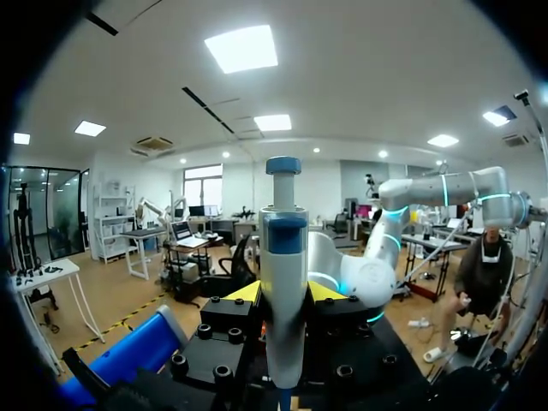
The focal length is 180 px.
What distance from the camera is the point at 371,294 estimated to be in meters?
0.24

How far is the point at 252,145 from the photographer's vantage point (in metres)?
4.00

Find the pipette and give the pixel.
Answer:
[282, 258]

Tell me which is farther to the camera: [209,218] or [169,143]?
[209,218]

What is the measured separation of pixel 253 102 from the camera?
2215 mm

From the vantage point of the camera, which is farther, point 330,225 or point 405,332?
point 330,225

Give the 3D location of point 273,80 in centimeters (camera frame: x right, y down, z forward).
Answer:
(-11.3, -158.0, 171.2)

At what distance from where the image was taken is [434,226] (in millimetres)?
3067

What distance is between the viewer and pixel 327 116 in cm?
271.1

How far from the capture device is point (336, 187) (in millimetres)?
5258

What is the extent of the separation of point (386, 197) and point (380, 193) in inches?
1.23

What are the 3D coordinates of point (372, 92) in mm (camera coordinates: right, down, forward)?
(1165, -1605, 1776)

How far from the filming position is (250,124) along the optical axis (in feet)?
9.83

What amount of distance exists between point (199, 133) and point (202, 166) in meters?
2.66

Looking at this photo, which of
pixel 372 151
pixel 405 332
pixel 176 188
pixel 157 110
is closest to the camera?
pixel 405 332

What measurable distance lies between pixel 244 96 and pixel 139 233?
271.0 cm

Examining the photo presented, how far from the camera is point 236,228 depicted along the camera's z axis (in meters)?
3.93

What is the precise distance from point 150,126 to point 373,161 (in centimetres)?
594.3
